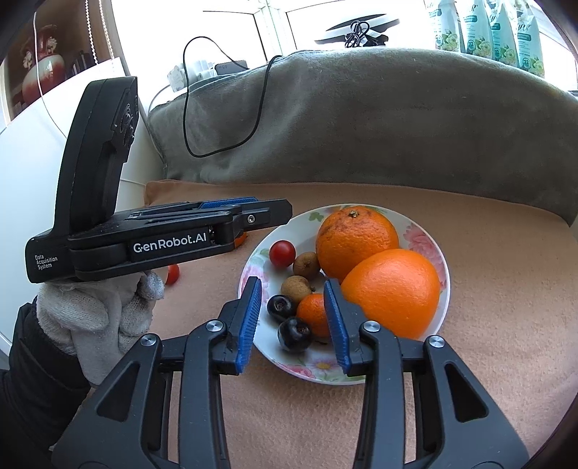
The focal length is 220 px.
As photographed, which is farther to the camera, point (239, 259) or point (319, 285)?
point (239, 259)

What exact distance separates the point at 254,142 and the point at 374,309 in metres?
0.27

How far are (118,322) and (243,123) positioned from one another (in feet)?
0.94

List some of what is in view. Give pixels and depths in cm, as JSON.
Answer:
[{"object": "small mandarin", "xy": [313, 313], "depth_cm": 14.7}, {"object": "cherry tomato", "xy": [282, 253], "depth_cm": 19.8}]

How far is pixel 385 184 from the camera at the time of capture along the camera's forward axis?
0.27 meters

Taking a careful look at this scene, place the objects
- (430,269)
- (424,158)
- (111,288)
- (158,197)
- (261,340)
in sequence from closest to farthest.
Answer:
1. (111,288)
2. (430,269)
3. (261,340)
4. (424,158)
5. (158,197)

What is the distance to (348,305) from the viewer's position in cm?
9.5

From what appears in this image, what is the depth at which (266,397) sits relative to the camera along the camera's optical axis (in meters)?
0.13

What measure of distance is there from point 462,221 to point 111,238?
300 millimetres

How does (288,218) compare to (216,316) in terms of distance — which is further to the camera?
(216,316)

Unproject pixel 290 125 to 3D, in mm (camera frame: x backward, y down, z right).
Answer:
(-251, -124, 0)

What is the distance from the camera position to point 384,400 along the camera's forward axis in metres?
0.04

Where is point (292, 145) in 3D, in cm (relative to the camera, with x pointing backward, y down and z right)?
(-26.7, -10.4, 0.3)

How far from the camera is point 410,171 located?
0.786 feet

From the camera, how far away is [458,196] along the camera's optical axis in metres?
0.22

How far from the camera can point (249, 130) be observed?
295mm

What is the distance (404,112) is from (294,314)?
0.22m

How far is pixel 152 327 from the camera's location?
0.20 metres
